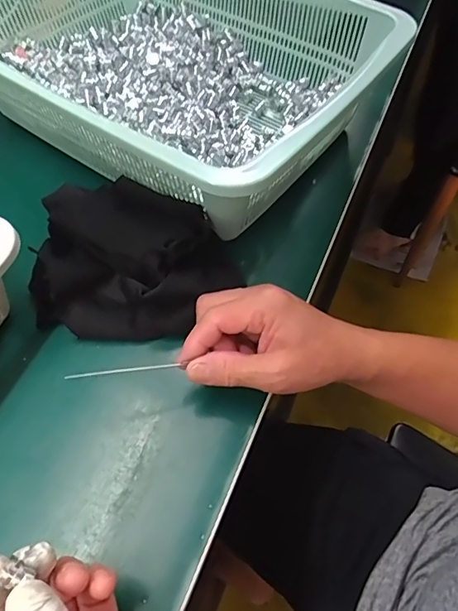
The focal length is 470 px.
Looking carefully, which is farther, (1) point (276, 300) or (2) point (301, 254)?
(2) point (301, 254)

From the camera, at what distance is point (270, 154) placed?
14.62 inches

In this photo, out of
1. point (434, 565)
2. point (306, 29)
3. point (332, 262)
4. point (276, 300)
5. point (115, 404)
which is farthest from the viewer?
point (332, 262)

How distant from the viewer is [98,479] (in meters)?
0.35

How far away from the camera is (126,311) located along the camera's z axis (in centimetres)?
40.6

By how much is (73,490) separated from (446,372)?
290mm

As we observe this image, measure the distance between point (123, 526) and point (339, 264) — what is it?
4.121ft

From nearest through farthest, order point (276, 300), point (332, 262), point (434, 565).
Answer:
point (276, 300)
point (434, 565)
point (332, 262)

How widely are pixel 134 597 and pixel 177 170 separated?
0.30m

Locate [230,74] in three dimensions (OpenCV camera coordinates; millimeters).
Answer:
(2, -300, 612)

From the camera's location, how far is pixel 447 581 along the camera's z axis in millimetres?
390

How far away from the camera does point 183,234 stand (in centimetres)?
38.6

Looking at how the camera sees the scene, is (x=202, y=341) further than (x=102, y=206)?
No

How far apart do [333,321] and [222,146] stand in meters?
0.25

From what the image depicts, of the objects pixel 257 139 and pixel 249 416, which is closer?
pixel 249 416

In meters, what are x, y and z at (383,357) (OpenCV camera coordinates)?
(0.115, 0.039, 0.353)

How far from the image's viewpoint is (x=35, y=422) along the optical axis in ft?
1.21

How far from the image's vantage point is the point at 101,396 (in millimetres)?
381

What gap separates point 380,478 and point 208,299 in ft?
1.04

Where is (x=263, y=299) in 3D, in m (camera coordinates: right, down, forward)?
(0.024, -0.004, 0.336)

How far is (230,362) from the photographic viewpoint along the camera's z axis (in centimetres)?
34.3

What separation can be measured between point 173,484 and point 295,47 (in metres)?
0.51

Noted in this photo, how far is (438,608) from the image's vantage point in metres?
0.39
